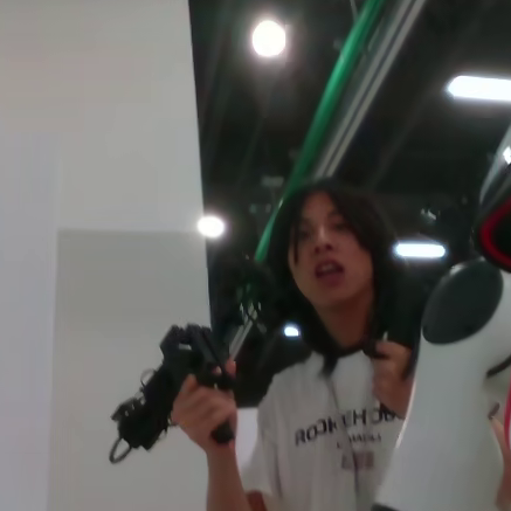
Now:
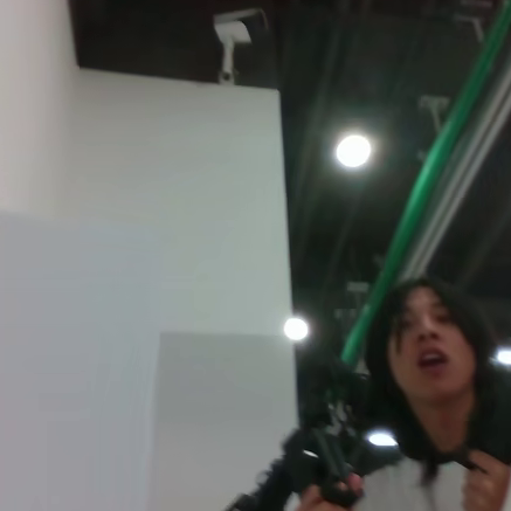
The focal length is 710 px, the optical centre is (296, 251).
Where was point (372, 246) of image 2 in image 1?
[287, 139]
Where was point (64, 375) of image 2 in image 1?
out of view
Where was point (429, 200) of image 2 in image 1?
[345, 92]
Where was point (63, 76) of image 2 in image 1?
out of view
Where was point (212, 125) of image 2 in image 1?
[113, 6]
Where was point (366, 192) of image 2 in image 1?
[281, 83]
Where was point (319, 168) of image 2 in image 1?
[232, 56]
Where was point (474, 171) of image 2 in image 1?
[389, 62]
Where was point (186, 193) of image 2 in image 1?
[87, 81]
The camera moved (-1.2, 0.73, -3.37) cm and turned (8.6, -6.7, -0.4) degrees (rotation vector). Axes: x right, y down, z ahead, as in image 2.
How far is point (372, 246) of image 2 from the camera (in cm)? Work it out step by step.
In image 1: (287, 139)
Lens distortion: small
Corrected for the turn = (287, 139) rotated by (-8.6, 6.7, 0.4) degrees = (370, 247)
Shift in x = 370 - 372 = -2 px, too small to triangulate
Depth ~ 478.3 cm
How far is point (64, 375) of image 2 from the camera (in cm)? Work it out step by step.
In image 1: out of view, so can't triangulate
Depth ~ 89.4 cm
